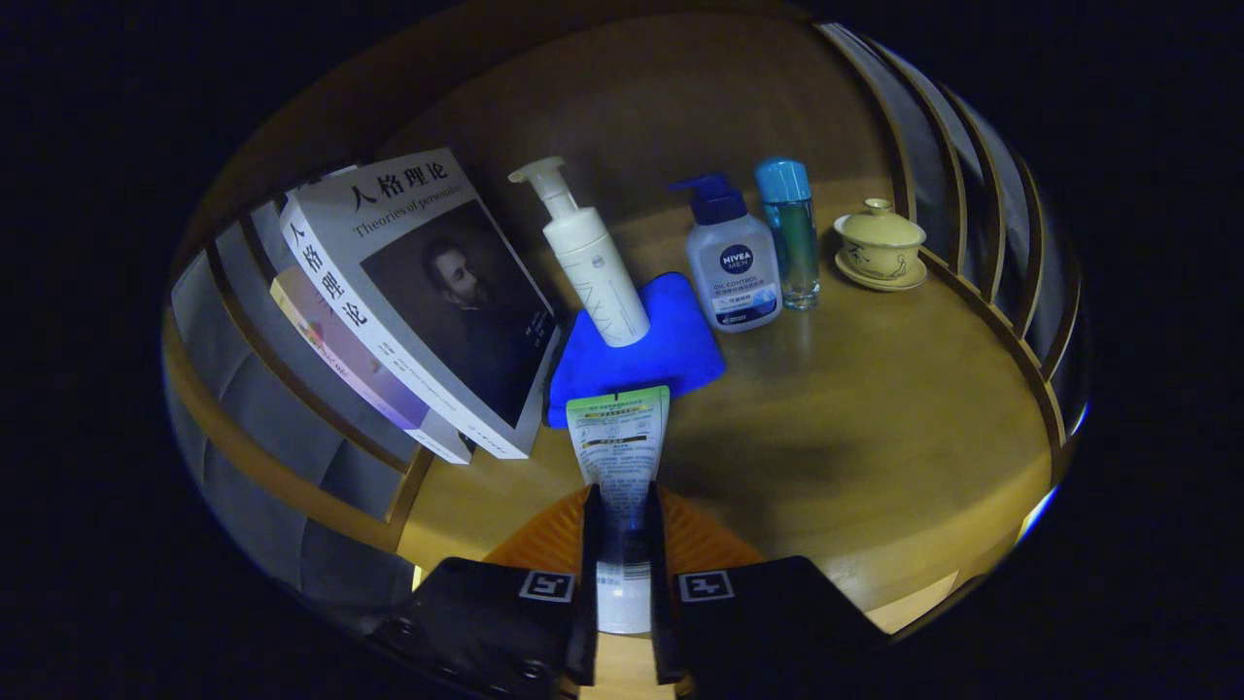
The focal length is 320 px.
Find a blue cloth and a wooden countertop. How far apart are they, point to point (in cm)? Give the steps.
Blue cloth: pixel (672, 350), depth ≈ 22.0 cm
Wooden countertop: pixel (875, 419), depth ≈ 14.5 cm
Difference in the image plane ≈ 12.6 cm
Depth difference = 22.0 − 14.5 = 7.5 cm
Distance = √(difference in the image plane² + depth difference²) = √(12.6² + 7.5²) = 14.7 cm
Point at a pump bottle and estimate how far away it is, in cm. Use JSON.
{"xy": [589, 258], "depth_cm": 20.6}
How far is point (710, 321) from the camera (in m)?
0.24
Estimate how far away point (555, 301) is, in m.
0.34
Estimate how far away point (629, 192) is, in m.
0.26
